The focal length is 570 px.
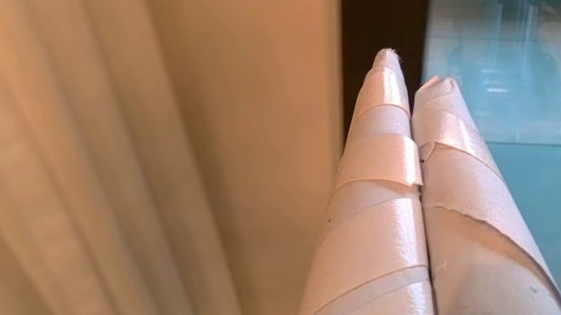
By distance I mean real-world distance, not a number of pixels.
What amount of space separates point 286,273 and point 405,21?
455mm

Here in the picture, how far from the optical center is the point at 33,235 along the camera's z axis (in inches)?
23.00

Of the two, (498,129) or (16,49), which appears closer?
(16,49)

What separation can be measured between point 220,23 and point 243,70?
0.062 metres

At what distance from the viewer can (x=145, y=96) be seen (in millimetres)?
606

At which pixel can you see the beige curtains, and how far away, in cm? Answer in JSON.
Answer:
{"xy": [19, 127], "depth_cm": 51.9}

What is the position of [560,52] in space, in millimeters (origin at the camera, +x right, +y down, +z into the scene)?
(385, -144, 724)

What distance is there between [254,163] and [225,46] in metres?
0.179

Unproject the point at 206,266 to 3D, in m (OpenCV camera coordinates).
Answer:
(-0.102, 0.158, 0.837)

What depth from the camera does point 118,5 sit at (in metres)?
0.534

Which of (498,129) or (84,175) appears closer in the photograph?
(84,175)

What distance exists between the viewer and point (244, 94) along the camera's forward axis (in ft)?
2.192

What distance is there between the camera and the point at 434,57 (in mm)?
757

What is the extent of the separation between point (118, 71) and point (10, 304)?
0.985 ft

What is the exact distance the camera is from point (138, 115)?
613mm

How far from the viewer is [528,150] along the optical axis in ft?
2.823

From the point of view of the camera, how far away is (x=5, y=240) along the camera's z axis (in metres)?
0.595
